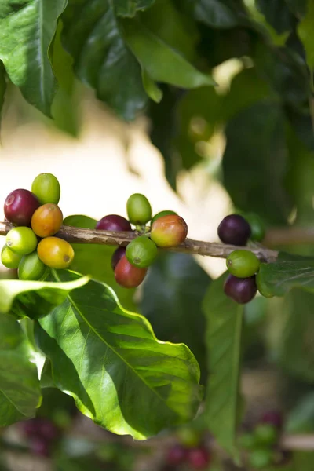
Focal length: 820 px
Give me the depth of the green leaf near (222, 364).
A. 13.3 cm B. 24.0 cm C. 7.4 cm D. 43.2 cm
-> D
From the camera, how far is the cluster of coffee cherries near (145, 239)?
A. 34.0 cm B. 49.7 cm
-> A
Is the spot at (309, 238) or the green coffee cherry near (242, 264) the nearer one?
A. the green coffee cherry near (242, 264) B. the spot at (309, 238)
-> A
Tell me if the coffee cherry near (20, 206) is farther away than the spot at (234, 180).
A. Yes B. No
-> B
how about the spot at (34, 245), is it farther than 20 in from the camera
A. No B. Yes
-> A
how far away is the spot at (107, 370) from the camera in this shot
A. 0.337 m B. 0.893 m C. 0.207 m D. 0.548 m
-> A
